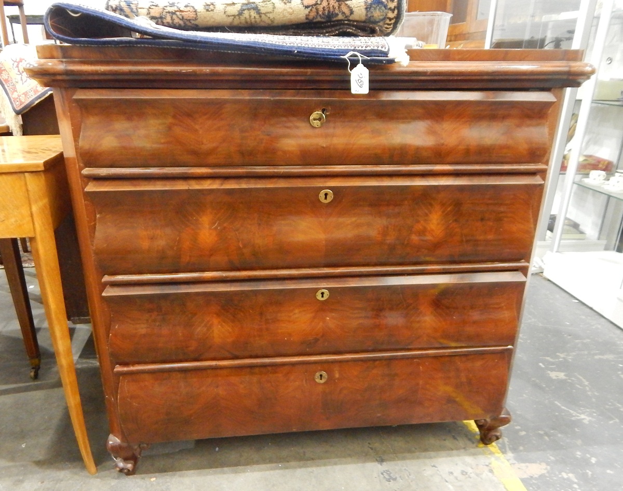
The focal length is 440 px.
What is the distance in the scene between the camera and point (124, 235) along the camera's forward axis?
2.86 feet

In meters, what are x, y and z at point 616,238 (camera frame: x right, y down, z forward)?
(1.55, -0.04, 2.25)

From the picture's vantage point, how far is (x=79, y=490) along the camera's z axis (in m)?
1.04

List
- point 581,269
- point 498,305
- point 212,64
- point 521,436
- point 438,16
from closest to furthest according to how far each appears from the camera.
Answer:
1. point 212,64
2. point 498,305
3. point 521,436
4. point 438,16
5. point 581,269

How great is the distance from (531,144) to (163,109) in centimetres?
74

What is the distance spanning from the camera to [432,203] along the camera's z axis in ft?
3.07

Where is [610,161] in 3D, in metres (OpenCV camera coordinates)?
(1.47, -0.41, 2.18)

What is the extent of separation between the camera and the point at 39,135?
134 centimetres

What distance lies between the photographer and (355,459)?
1.15 metres

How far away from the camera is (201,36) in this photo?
736 mm

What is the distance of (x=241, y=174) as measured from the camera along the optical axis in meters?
0.86

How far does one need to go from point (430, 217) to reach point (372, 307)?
24 centimetres

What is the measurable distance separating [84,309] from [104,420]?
470 mm

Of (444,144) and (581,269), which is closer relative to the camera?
(444,144)

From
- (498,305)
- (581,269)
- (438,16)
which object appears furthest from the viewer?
(581,269)

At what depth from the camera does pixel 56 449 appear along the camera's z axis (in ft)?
3.82

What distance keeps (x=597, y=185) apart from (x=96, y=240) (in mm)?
2199

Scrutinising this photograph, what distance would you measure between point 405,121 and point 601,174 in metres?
1.74

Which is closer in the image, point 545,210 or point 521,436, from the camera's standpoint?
point 521,436

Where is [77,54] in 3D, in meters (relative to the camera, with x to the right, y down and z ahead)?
(-0.41, -0.33, 0.77)

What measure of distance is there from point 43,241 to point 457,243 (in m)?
0.87

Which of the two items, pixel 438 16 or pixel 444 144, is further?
pixel 438 16

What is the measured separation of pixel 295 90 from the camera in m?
0.83
